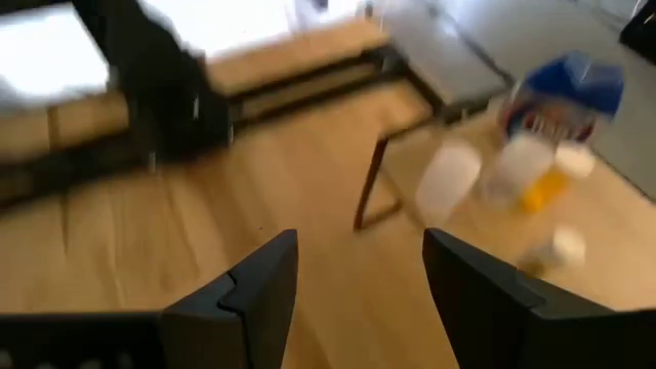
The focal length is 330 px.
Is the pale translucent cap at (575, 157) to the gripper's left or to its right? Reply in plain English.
I'd say right.
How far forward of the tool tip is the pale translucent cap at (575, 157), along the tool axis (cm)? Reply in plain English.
13.1 centimeters forward.
